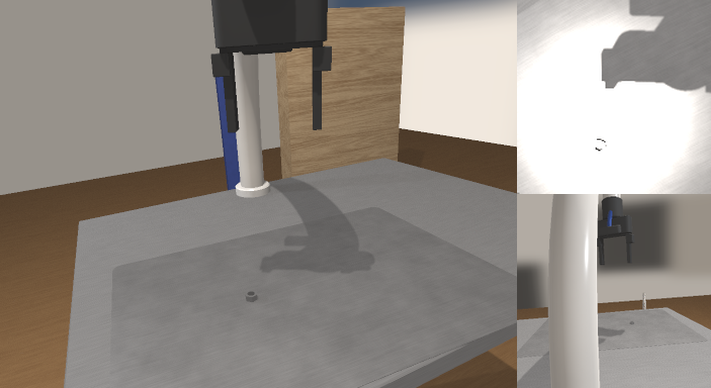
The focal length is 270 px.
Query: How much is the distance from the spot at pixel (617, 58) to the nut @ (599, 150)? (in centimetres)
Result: They're about 11.3 cm apart.
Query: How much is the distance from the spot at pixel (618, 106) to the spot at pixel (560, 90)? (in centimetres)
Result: They're about 7.3 cm apart.
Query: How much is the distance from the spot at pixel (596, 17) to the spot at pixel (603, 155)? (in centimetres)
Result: They're about 16.9 cm apart.
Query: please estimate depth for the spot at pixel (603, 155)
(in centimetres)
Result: Around 33.4 cm.
